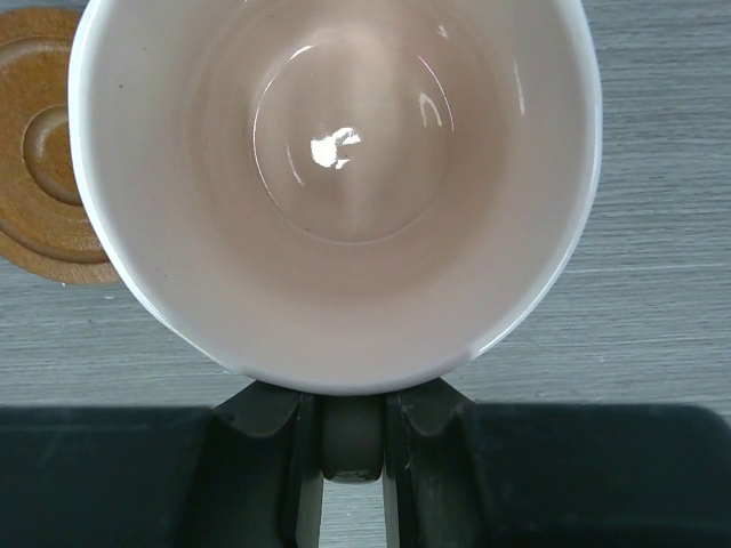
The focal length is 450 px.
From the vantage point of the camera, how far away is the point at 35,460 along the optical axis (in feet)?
0.102

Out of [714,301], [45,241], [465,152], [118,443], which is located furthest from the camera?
[714,301]

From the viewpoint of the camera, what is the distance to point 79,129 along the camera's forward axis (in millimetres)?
73

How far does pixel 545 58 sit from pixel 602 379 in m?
0.192

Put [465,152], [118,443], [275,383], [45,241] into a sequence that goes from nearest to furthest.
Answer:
[118,443] → [275,383] → [465,152] → [45,241]

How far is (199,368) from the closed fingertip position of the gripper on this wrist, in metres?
0.108

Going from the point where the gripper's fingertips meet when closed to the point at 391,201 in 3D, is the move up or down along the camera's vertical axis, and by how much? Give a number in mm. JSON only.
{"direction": "up", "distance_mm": 41}

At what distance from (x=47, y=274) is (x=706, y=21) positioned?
0.994 ft

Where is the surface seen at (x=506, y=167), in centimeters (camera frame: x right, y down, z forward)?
(3.3, -2.5, 10.1)

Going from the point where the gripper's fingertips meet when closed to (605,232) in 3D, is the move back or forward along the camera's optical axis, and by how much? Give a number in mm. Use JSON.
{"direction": "forward", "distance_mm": 59}

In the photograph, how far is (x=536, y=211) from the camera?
91 millimetres

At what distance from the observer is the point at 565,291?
0.705 feet

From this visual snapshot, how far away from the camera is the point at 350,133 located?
130 millimetres

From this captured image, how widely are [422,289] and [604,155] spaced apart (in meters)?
0.146

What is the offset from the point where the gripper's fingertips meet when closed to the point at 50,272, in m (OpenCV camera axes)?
(-0.135, -0.021, 0.048)

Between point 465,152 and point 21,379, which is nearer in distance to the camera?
point 465,152

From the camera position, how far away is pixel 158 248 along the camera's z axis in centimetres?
8.7

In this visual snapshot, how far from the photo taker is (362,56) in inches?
4.87

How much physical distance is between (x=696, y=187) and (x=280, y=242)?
19.6 centimetres

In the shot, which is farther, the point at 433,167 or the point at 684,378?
the point at 684,378

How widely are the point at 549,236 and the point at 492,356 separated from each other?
147 millimetres

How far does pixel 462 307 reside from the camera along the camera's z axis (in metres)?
0.095

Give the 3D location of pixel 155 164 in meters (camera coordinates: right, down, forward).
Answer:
(-0.041, -0.023, 0.090)

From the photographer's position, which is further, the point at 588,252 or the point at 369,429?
the point at 588,252

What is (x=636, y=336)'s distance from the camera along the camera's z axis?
0.726 ft

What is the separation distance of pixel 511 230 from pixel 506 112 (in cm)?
2.7

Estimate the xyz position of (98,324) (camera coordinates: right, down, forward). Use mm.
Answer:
(-125, 22, 214)
